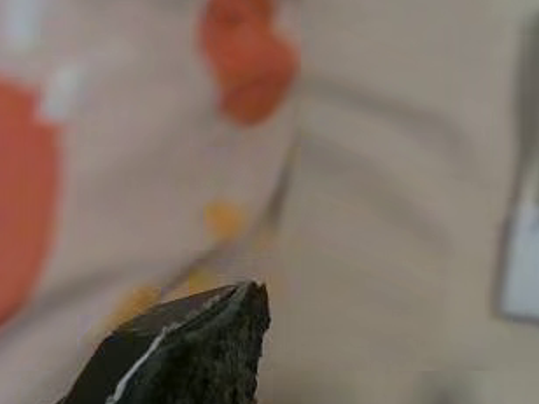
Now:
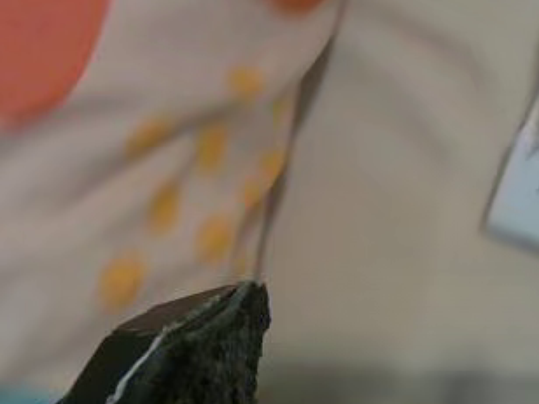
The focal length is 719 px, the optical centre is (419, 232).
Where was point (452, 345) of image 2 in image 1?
out of view
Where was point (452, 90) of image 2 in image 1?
[433, 166]
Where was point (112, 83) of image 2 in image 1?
[82, 264]
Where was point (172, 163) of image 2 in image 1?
hidden
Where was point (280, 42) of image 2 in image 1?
[250, 159]
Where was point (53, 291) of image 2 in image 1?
out of view
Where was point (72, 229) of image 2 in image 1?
out of view
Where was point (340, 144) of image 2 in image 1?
[322, 242]
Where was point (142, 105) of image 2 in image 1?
[120, 281]
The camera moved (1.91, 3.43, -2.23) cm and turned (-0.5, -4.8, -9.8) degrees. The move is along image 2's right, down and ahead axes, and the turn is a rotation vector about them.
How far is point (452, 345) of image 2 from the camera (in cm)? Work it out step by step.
In image 1: out of view, so can't triangulate
Depth ≈ 26.3 cm
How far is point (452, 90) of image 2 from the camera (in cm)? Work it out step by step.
In image 1: (433, 166)
Lens distortion: small
With the camera's turn undone = (433, 166) rotated by (0.5, 4.8, 9.8) degrees = (505, 168)
Shift in y = 168 − 90 = 78 px
Pixels from centre = 168 − 232 = -64 px
Depth = (focal length × move down − pixels from centre × move ahead) ÷ shift = (719 × 3.43 − (-64) × (-2.23)) ÷ 78 = (2466.17 − 142.72) ÷ 78 = 2323.45 ÷ 78 = 29.8 cm
